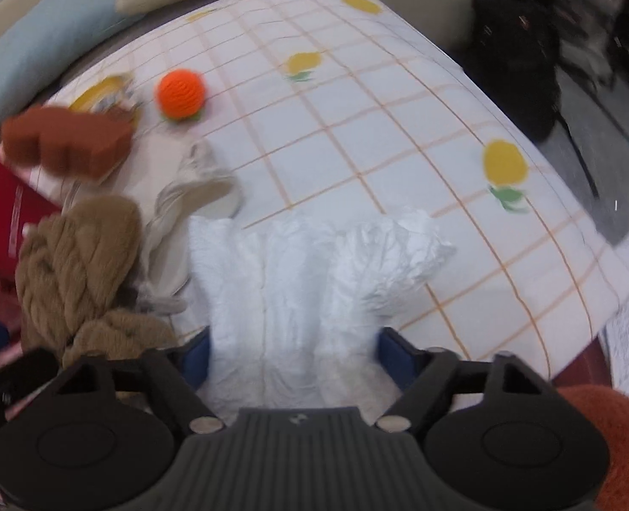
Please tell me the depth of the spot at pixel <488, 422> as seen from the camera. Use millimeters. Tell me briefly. Approximately 54 millimeters.
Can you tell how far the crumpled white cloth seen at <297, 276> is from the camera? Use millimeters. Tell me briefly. 127 millimeters, roughly.
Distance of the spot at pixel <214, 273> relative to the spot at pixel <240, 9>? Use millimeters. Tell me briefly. Just about 389 millimeters.
